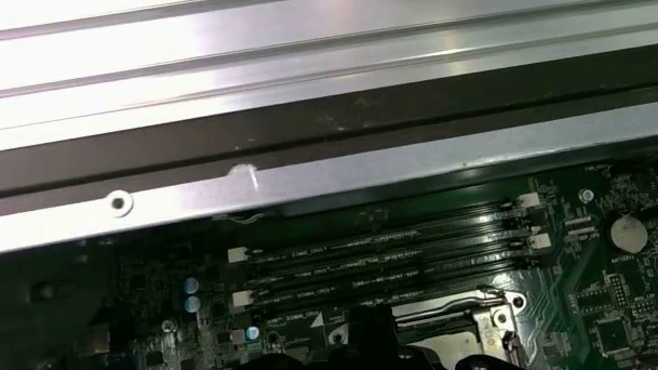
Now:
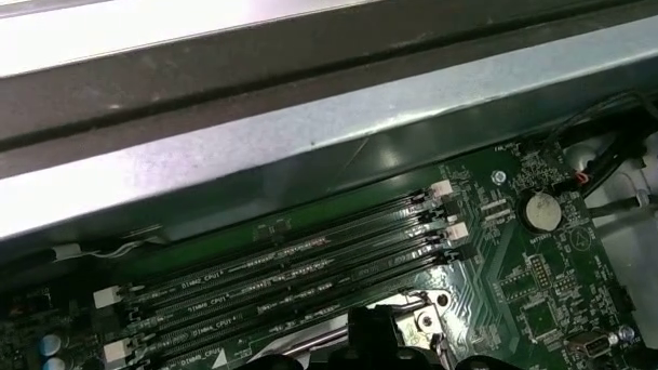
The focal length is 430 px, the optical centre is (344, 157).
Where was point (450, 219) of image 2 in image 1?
[533, 228]
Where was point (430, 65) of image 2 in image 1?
[552, 115]
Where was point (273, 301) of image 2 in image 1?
[367, 279]
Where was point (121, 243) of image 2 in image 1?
[253, 214]
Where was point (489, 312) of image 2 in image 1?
[563, 320]
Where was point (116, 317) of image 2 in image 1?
[241, 272]
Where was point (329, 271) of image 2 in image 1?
[417, 260]
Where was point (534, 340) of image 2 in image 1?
[604, 354]
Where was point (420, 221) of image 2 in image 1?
[505, 227]
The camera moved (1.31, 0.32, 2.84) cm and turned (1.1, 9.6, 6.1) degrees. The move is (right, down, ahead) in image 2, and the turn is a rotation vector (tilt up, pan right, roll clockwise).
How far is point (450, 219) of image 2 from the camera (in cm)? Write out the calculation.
Same point in image 1: (533, 228)
Lens distortion: small
Corrected for the turn = (533, 228) rotated by (-1.1, -9.6, -6.1) degrees = (459, 216)
Parallax in x = 459 - 450 = 9 px, too small to triangulate
Depth by eye ≈ 20.0 cm
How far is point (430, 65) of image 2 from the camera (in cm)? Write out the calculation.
Same point in image 1: (552, 115)
Lens distortion: small
Corrected for the turn = (552, 115) rotated by (-1.1, -9.6, -6.1) degrees = (464, 109)
Parallax in y = 109 - 65 = 44 px
Pixels from centre = 109 - 157 = -48 px
Depth = (focal length × move down - pixels from centre × move ahead) / parallax = (430 × 0.32 - (-48) × 2.84) / 44 = (137.6 - (-136.32)) / 44 = 273.92 / 44 = 6.2 cm
